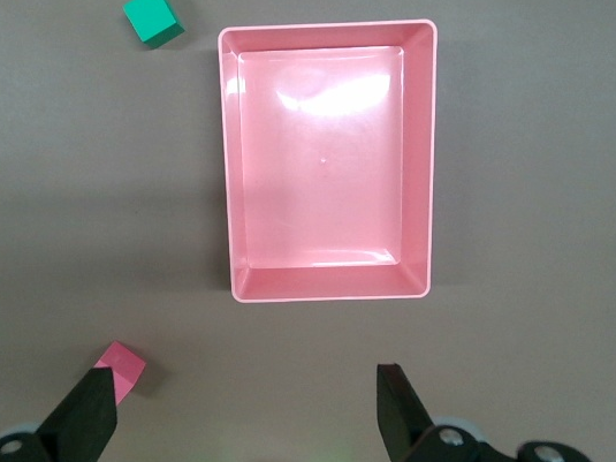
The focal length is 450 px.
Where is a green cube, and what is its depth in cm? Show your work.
Pixel: (156, 23)
Edges: (134, 29), (171, 7)
Span in the image = √((171 - 134)² + (29 - 7)²) = 43 px
Physical span ≈ 5.1 cm
Depth = focal length · physical span / span in the image = 450 · 5.1 / 43 = 53.4 cm
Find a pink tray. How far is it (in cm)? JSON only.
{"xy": [327, 104], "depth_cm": 58.7}
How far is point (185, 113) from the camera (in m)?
0.594
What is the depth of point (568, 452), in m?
0.095
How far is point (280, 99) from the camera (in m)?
0.588
